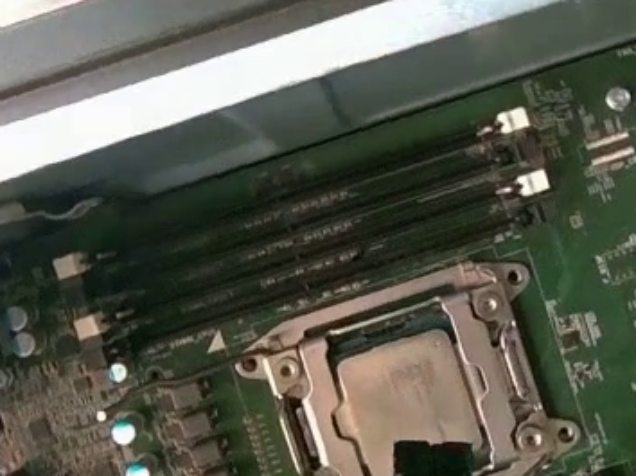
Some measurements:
- From the camera, how far is point column 85, row 311? I need it in inches.
- Close to 9.1 inches.
- From this vantage point, how far off is the cpu at column 401, row 390? I need it in inches.
- The cpu at column 401, row 390 sits about 9.2 inches away.
- What is the distance between the camera and point column 347, row 469? I need it in inches.
- Maybe 9.3 inches.
- Which one is more in the foreground, point column 218, row 126 or point column 218, row 412?
- That would be point column 218, row 126.
- Between point column 87, row 99 and point column 570, row 336, which is nearer the lens?
- Point column 87, row 99 is nearer the lens.
- How far from the camera would you say point column 588, row 342 is? I need it in inches.
- Close to 9.3 inches.
